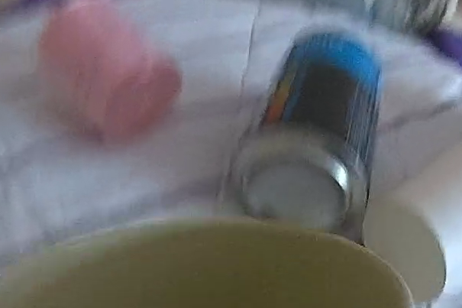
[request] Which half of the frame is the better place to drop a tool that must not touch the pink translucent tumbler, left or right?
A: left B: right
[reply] B
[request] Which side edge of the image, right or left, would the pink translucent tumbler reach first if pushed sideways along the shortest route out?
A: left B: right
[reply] A
